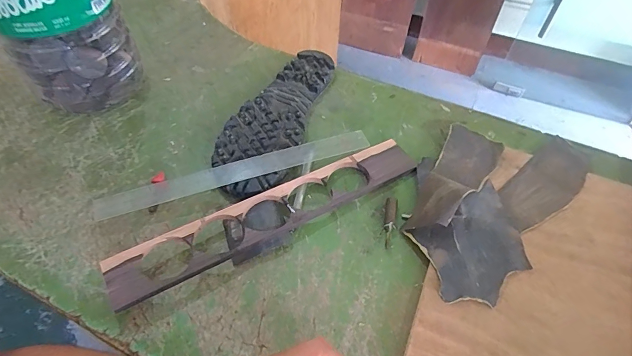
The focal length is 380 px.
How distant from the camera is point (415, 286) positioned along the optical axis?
36.4 centimetres

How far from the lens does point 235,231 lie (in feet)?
1.265

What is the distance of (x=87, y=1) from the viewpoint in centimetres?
40.3

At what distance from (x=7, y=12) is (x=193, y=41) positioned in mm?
278

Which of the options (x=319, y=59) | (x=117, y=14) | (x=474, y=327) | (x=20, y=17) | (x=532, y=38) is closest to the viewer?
(x=474, y=327)

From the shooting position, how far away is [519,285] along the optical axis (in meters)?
0.352

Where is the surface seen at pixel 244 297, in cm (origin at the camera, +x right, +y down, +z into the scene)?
(-6.7, 11.2, 35.2)

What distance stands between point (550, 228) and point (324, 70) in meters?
0.352

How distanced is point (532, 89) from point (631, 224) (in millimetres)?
2112

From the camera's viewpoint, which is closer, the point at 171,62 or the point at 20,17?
the point at 20,17

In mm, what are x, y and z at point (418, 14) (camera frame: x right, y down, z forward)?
(634, -1015, 2331)

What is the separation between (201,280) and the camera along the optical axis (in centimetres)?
36.0

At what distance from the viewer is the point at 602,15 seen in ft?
6.576

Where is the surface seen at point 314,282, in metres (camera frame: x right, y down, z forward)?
(-0.002, 0.101, 0.363)

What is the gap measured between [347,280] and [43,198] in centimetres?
34.3

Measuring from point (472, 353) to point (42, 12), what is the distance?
0.514m

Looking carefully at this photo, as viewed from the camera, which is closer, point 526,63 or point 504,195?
point 504,195

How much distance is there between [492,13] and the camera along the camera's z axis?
215.4cm

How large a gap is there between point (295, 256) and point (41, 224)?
0.880ft

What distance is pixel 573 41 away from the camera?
2.109m

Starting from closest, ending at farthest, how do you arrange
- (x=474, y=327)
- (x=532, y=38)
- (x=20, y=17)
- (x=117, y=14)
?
(x=474, y=327)
(x=20, y=17)
(x=117, y=14)
(x=532, y=38)

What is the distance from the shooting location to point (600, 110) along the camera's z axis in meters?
2.176

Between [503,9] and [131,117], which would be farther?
[503,9]
